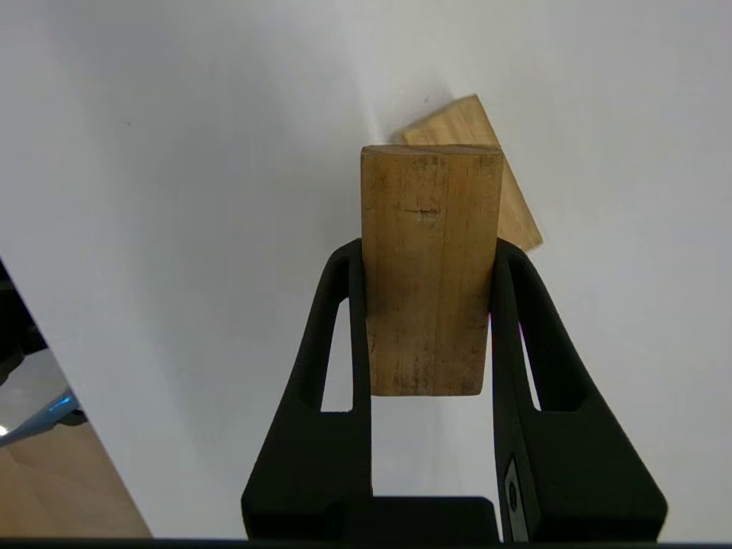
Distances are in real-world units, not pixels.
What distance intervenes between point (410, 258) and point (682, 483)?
10.44 inches

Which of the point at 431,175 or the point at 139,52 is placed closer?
the point at 431,175

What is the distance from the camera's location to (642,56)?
0.220m

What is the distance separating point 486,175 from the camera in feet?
0.364

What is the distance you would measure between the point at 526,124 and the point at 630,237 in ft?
0.256

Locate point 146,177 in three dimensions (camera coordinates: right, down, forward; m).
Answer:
(-0.091, -0.040, 0.205)

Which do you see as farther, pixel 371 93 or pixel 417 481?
pixel 417 481

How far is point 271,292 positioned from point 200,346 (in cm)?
4.1

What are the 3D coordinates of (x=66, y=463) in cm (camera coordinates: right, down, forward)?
(-57.6, 36.5, 94.9)

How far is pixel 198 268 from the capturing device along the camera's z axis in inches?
8.51

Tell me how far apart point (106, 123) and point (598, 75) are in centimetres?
21.2

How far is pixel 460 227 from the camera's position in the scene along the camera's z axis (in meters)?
0.115

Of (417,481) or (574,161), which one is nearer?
(574,161)

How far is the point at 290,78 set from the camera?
0.668 feet

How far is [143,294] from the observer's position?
21.6cm

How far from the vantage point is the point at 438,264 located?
0.390ft

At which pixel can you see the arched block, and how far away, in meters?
(454, 126), 0.175 meters

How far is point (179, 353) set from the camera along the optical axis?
22.4 centimetres
